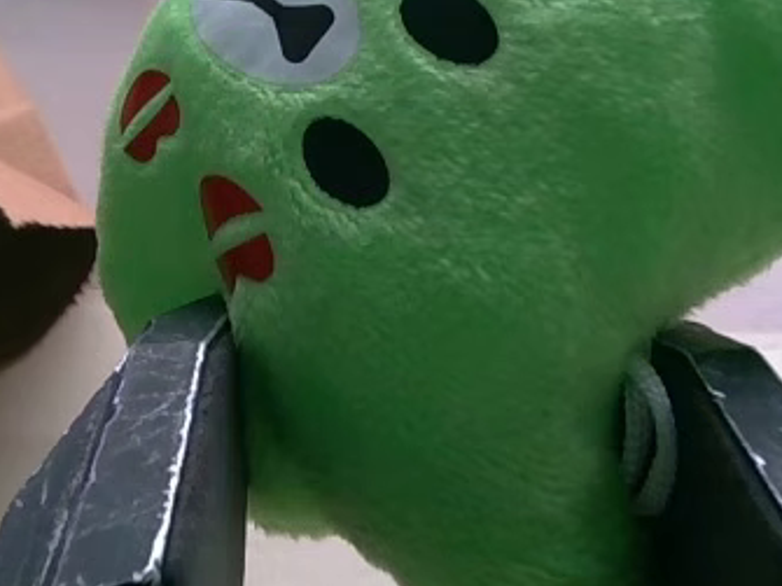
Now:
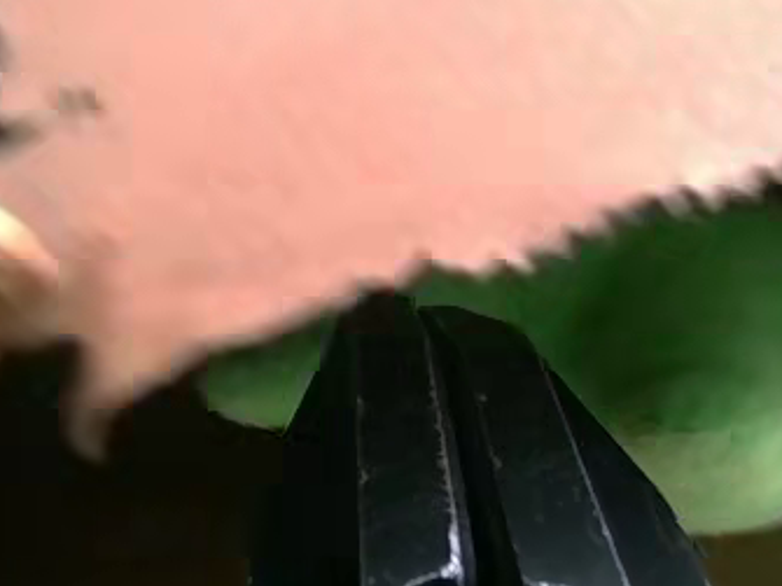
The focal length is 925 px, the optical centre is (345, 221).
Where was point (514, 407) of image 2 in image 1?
on the gripper
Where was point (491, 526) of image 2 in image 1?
on the gripper
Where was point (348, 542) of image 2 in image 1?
on the gripper
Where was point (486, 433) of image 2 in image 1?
on the gripper
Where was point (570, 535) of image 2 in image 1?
on the gripper
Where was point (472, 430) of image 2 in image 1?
on the gripper
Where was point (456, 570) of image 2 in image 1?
on the gripper
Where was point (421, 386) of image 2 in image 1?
on the gripper
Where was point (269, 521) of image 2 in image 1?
on the gripper
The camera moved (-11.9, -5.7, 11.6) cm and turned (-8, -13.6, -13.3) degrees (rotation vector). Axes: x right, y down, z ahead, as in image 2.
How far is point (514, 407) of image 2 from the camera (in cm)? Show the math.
Same point in image 1: it moves with the camera, so can't triangulate
Depth by eye ≈ 7.2 cm
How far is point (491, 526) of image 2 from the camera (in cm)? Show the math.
Same point in image 1: it moves with the camera, so can't triangulate
Depth by eye ≈ 6.4 cm
